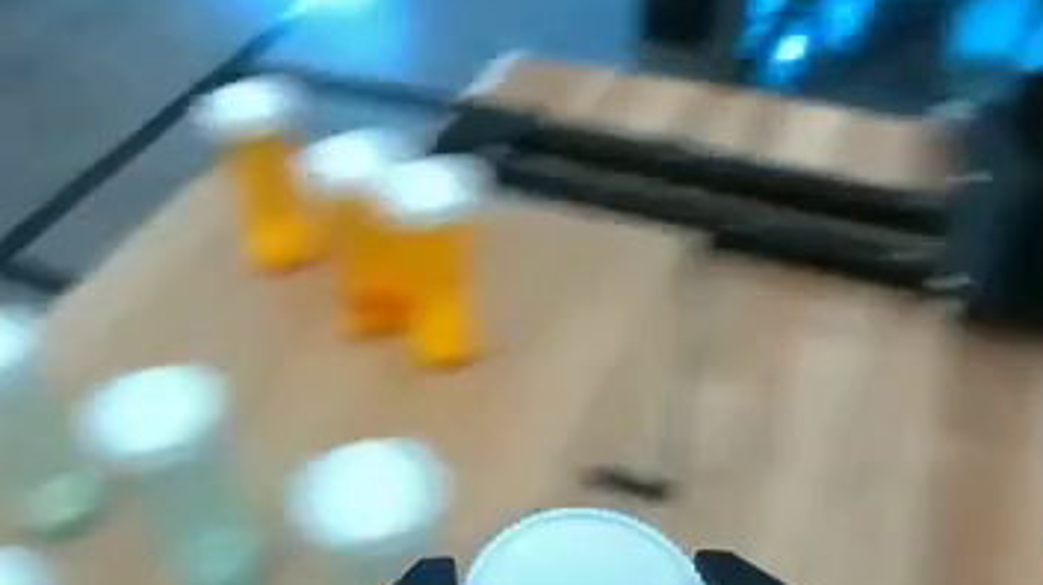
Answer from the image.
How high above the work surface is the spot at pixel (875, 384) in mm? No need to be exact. 0
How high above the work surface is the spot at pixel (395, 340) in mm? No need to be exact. 146
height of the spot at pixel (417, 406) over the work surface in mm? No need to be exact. 146
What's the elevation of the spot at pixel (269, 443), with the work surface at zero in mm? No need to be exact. 146
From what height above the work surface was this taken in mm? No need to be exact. 355
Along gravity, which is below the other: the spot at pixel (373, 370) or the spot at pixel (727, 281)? spot at pixel (727, 281)
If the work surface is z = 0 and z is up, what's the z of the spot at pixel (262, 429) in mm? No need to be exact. 147
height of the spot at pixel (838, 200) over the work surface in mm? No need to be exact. 17
